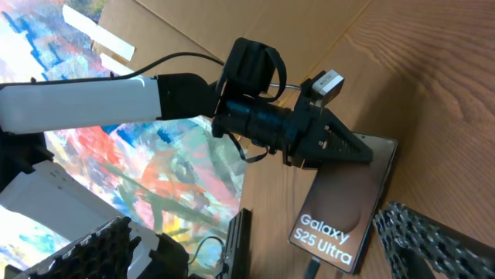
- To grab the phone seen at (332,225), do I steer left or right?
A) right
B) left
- A
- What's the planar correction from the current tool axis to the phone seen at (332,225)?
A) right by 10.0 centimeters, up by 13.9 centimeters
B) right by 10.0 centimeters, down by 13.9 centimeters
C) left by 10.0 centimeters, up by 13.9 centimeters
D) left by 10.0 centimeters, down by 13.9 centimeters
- B
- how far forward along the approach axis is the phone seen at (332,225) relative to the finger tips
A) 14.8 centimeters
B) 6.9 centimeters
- A
